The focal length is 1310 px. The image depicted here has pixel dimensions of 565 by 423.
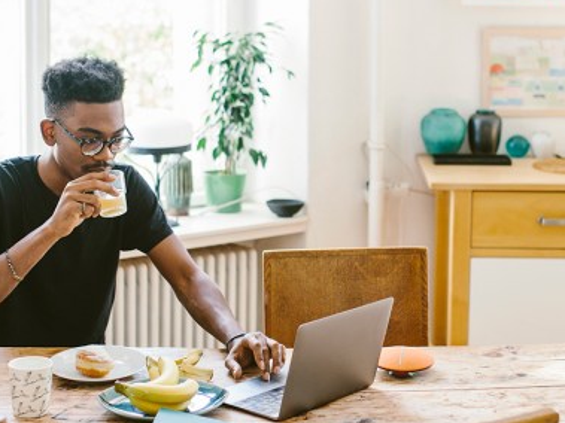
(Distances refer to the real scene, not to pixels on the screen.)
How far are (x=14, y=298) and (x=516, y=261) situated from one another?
173 cm

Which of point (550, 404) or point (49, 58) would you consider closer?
point (550, 404)

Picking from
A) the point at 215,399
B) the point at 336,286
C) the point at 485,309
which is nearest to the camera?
the point at 215,399

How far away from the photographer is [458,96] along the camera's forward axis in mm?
4528

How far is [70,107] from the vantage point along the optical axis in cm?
274

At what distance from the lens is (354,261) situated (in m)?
2.85

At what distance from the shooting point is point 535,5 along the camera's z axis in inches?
173

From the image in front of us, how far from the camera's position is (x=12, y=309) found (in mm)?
2825

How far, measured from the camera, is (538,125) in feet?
14.9

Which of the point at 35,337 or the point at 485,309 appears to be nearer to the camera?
the point at 35,337

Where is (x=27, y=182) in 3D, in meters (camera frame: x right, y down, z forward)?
(-0.54, -0.06, 2.80)

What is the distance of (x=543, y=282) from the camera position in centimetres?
401

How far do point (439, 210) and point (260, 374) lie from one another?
76.6 inches

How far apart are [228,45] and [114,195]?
181cm

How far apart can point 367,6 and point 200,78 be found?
607mm

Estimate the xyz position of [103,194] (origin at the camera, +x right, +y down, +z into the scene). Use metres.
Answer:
(-0.34, -0.03, 2.49)

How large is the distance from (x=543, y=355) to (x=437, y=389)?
311 mm

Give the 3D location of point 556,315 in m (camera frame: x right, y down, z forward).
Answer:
(0.85, 0.32, 4.04)

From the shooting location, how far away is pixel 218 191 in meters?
4.36

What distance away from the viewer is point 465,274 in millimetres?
4005

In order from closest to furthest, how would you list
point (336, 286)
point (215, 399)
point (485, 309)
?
point (215, 399)
point (336, 286)
point (485, 309)

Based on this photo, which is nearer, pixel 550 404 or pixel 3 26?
pixel 550 404

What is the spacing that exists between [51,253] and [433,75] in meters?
2.06
